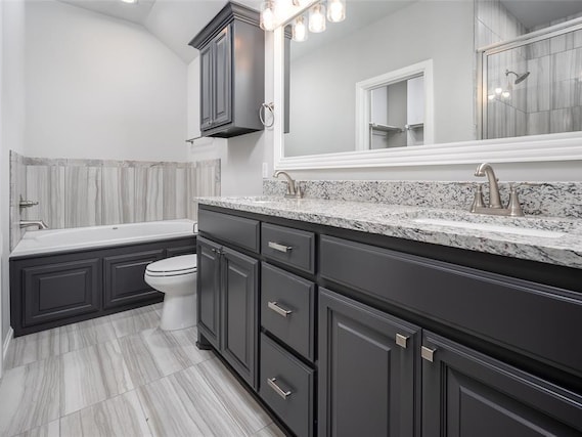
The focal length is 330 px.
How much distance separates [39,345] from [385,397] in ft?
7.22

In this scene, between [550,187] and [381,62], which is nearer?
[550,187]

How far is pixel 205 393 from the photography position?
160 cm

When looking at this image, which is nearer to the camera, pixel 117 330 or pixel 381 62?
pixel 381 62

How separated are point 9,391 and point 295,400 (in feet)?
4.74

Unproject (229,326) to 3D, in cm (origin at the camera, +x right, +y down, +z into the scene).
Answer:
(-30, 53, 162)

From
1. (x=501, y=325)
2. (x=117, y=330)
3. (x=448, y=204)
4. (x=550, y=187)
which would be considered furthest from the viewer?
(x=117, y=330)

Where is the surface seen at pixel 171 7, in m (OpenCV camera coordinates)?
(-1.08, -1.89, 2.94)

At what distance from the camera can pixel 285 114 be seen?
219 cm

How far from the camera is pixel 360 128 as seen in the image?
1.69m

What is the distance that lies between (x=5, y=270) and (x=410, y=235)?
95.2 inches

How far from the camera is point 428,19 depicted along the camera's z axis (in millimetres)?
1390

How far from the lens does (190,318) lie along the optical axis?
2.34 meters

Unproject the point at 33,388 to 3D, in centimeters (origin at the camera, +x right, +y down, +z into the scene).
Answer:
(-127, 84, 161)

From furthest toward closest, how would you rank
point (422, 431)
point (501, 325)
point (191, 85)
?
1. point (191, 85)
2. point (422, 431)
3. point (501, 325)

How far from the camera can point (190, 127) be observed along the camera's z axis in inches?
145

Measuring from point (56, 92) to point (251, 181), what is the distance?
2030mm

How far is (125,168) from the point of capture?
336 centimetres

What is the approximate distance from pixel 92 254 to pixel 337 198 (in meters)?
1.87

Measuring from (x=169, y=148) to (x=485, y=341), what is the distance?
3610mm

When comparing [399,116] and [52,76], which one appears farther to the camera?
[52,76]

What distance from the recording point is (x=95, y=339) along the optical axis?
213 cm

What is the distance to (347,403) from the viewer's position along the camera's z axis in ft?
3.23
